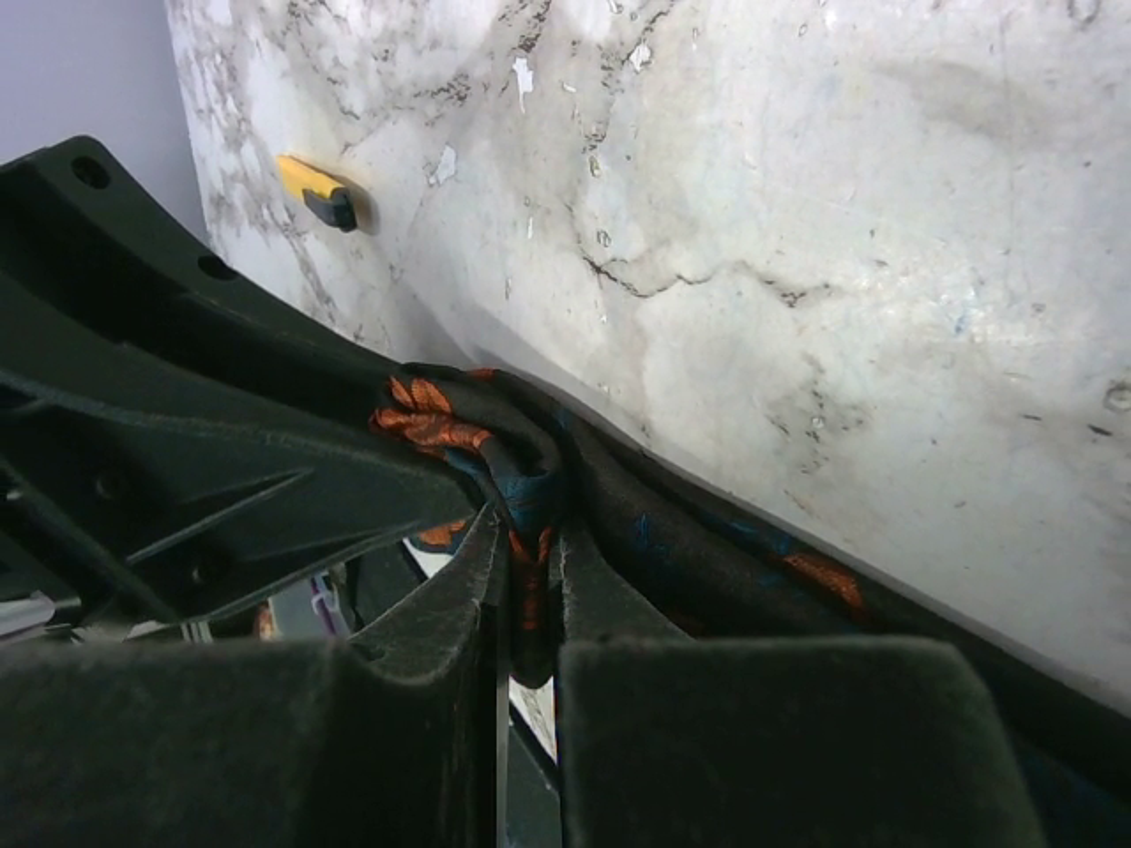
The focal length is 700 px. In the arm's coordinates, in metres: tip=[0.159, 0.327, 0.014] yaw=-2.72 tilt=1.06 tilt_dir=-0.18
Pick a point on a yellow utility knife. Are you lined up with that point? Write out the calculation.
Yellow utility knife: at (324, 195)
Going straight down, the gripper lands at: (576, 509)
Gap right in the image ≈ -0.125 m
Gap up in the image ≈ 0.066 m
Image right, in the arm's axes = (cos(yaw), sin(yaw)) = (cos(-2.72), sin(-2.72)) = (-0.912, -0.409)
Image up, in the arm's axes = (-sin(yaw), cos(yaw)) = (0.409, -0.912)
Move = gap right × image right + gap up × image up = -0.125 × (-0.912, -0.409) + 0.066 × (0.409, -0.912) = (0.141, -0.009) m
New position = tip + move = (0.159, 0.327) + (0.141, -0.009) = (0.300, 0.318) m
Length of the move = √(0.141² + (-0.009)²) = 0.141 m
Lined up (within 0.02 m)? 0.141 ≥ 0.02, so no
